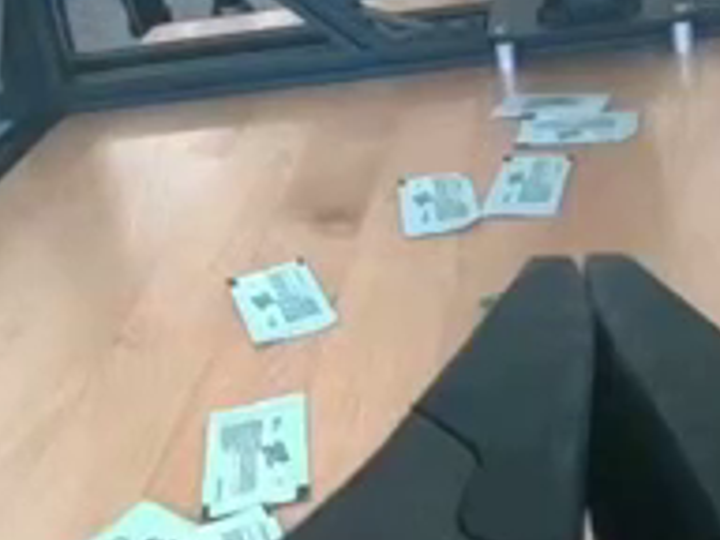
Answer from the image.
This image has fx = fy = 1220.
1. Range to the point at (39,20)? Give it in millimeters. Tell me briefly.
The point at (39,20) sits about 780 mm away.
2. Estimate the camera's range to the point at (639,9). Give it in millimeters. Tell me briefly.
Roughly 722 mm from the viewpoint.
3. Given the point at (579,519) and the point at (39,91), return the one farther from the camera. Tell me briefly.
The point at (39,91) is further away.
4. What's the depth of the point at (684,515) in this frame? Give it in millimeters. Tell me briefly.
Maybe 77 mm.
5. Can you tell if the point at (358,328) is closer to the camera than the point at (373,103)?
yep
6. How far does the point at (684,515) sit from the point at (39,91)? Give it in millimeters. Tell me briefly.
Estimated: 767 mm.
